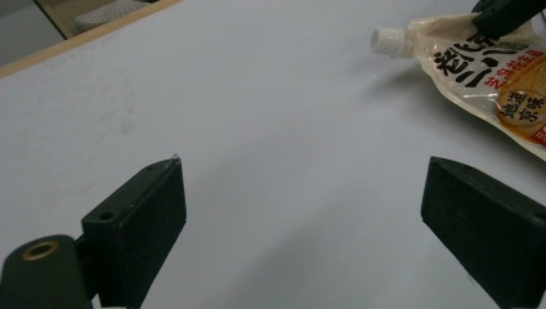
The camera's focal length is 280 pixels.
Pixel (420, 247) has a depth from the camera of 5.5 in.
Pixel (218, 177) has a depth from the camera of 7.2 in.
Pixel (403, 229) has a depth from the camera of 5.7 in.
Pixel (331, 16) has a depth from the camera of 11.3 in.
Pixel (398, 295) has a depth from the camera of 5.0 in.
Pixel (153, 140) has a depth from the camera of 8.4 in.
